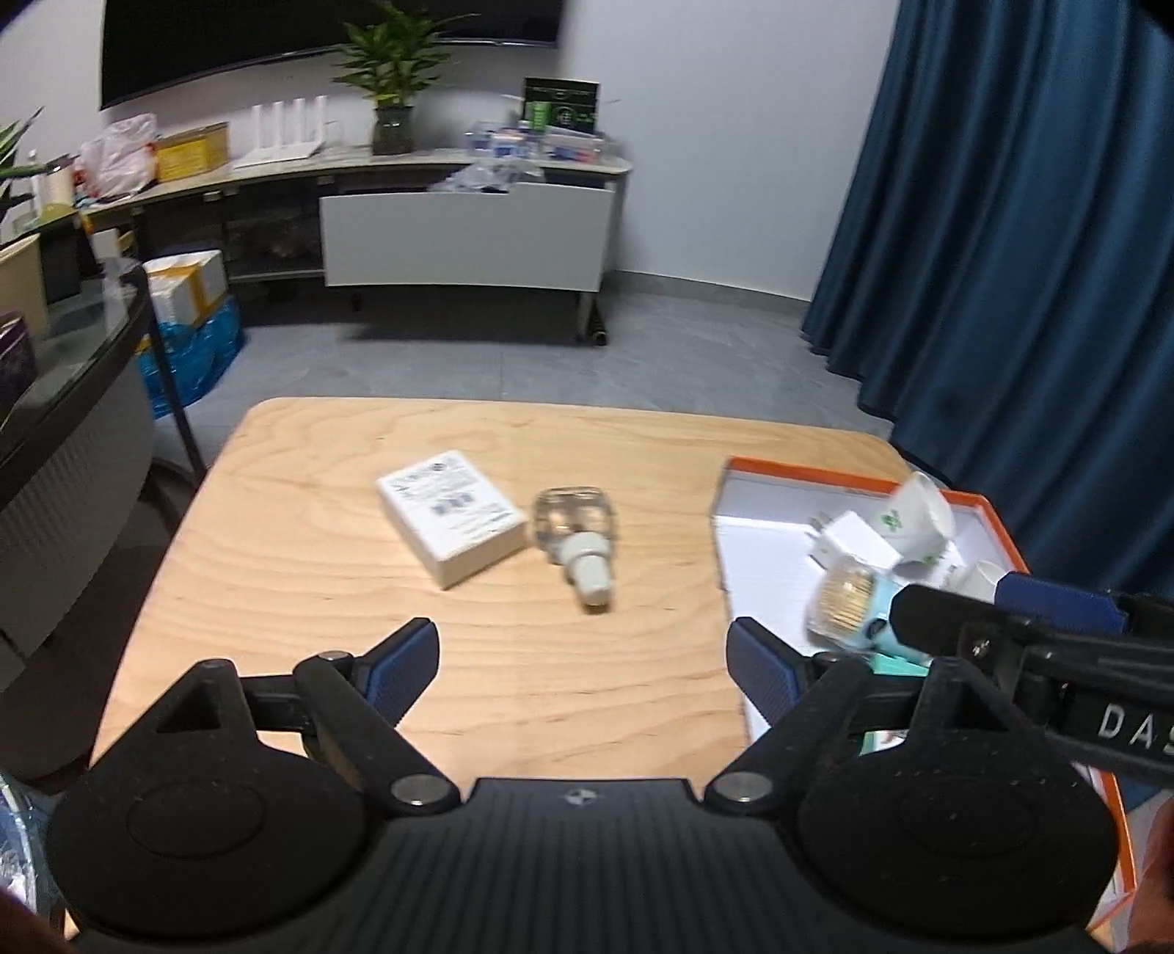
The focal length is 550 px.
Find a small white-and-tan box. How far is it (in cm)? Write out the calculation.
Position in the image: (452, 518)
Edges: (404, 538), (496, 489)
Size in the image = sqrt((496 - 404)**2 + (538 - 489)**2) = 104 px
True size ~ 6.1 cm
Depth = focal length * true size / size in the image = 550 * 6.1 / 104 = 32.3 cm
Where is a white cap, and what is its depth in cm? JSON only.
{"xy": [577, 540], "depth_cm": 29.6}
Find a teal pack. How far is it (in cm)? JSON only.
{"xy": [844, 610], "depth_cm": 26.8}
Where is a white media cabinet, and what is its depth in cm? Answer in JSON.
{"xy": [470, 235], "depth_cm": 99.4}
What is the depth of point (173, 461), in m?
0.817
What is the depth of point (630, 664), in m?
0.274
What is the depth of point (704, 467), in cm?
40.1
